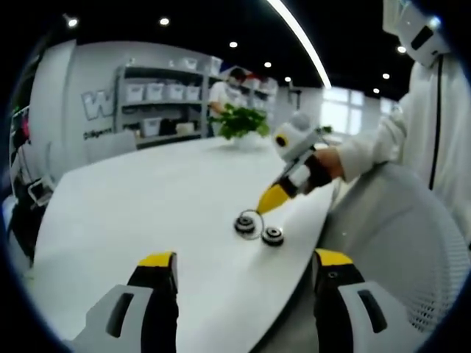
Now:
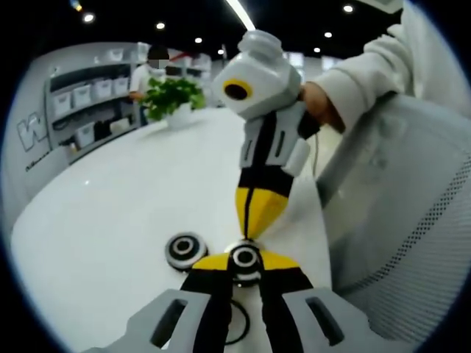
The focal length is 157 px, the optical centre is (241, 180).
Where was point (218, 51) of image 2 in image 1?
[285, 78]
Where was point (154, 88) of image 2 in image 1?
[228, 111]
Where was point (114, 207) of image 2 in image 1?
[196, 195]
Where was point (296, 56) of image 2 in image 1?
[357, 95]
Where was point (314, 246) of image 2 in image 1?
[308, 243]
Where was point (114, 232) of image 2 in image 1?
[197, 209]
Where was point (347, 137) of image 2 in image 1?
[351, 189]
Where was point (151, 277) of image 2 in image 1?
[221, 234]
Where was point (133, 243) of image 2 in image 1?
[211, 217]
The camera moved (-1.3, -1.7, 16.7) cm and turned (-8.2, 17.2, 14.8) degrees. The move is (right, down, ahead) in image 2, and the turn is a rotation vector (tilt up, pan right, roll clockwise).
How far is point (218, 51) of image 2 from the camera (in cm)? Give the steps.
In image 1: (285, 78)
Lens distortion: too large to triangulate
Depth ≈ 383.9 cm
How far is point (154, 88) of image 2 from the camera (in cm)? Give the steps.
In image 1: (228, 111)
Lens distortion: too large to triangulate
Depth ≈ 63.4 cm
